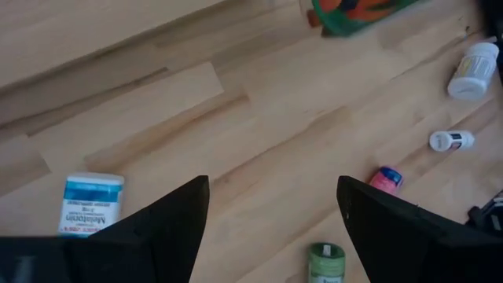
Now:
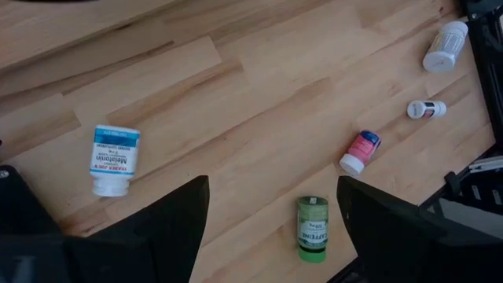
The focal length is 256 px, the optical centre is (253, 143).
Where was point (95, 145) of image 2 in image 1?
[65, 202]
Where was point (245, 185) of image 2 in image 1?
[249, 234]
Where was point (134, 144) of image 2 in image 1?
[115, 198]
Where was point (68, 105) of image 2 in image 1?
[35, 148]
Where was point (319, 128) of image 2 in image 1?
[334, 164]
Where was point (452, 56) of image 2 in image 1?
[483, 82]
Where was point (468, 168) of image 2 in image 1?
[493, 201]
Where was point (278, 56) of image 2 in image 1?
[289, 83]
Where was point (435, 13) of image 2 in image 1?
[460, 33]
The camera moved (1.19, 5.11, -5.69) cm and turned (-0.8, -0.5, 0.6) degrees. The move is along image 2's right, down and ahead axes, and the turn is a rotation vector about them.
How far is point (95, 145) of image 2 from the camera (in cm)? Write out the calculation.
Same point in image 1: (65, 202)
Lens distortion: small
With the camera's turn undone = (65, 202) rotated by (0.8, 0.5, -0.6) degrees = (70, 200)
Disparity in y = 200 - 145 = 55 px
Pixels from centre = 200 - 143 = 57 px
Depth = (focal length × move down - pixels from centre × move ahead) / disparity = (256 × 5.11 - 57 × (-5.69)) / 55 = (1308.16 - (-324.33)) / 55 = 1632.49 / 55 = 29.7 cm
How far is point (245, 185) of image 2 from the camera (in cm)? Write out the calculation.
Same point in image 1: (249, 234)
Lens distortion: small
With the camera's turn undone = (249, 234) rotated by (0.8, 0.5, -0.6) degrees = (252, 230)
Disparity in y = 230 - 185 = 45 px
Pixels from centre = 230 - 143 = 87 px
Depth = (focal length × move down - pixels from centre × move ahead) / disparity = (256 × 5.11 - 87 × (-5.69)) / 45 = (1308.16 - (-495.03)) / 45 = 1803.19 / 45 = 40.1 cm
